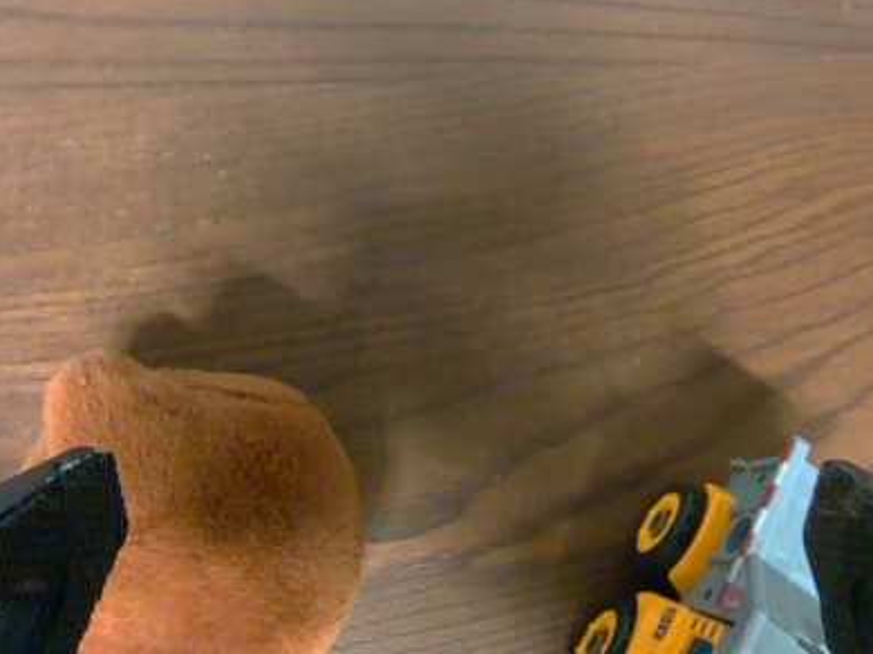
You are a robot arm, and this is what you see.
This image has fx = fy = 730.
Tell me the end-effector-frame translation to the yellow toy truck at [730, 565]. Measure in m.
Using the gripper's own axes, the move from the fingertips to the yellow toy truck at [730, 565] is 0.07 m right, 0.09 m down and 0.07 m forward.

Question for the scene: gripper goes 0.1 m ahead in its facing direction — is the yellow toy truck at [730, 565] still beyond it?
no

